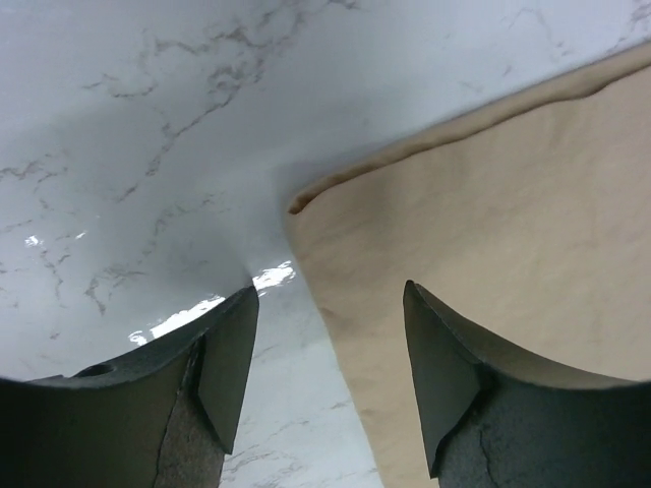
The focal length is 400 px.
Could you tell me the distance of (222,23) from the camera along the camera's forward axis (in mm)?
100

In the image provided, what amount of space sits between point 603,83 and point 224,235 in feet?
0.54

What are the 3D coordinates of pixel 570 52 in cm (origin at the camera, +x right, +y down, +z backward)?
(8.9, -7.2, -14.7)

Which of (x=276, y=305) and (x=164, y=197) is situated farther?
(x=276, y=305)

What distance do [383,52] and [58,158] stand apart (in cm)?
9.6

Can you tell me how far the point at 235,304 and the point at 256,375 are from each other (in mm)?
69

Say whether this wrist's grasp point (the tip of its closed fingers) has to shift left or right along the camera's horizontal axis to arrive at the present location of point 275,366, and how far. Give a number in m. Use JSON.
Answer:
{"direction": "left", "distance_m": 0.023}

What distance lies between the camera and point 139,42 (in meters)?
0.10

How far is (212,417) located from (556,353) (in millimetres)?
272

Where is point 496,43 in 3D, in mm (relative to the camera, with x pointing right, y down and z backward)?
(56, -68, -133)

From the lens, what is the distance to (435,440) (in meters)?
0.10

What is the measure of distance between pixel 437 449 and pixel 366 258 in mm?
78

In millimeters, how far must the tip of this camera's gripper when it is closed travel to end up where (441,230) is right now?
60

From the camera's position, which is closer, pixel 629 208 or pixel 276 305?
pixel 276 305

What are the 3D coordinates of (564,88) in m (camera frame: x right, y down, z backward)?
(0.092, -0.062, -0.156)

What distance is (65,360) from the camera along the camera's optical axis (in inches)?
5.32

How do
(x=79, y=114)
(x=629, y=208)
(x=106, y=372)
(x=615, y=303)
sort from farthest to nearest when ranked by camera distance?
(x=615, y=303)
(x=629, y=208)
(x=79, y=114)
(x=106, y=372)

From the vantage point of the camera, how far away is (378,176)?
0.14 m

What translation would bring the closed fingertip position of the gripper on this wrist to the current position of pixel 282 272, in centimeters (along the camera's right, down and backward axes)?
(-1.7, -0.8, -0.1)

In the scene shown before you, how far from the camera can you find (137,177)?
112mm

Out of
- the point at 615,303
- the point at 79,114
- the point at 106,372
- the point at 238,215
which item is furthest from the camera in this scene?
the point at 615,303

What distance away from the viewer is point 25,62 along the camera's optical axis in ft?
0.29

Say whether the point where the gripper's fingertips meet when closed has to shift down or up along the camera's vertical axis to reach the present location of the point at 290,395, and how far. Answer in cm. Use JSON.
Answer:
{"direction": "down", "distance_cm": 5.4}

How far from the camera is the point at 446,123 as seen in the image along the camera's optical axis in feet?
0.47

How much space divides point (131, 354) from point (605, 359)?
1.215 feet

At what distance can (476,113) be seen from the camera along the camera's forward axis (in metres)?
0.15

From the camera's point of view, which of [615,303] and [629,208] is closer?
[629,208]
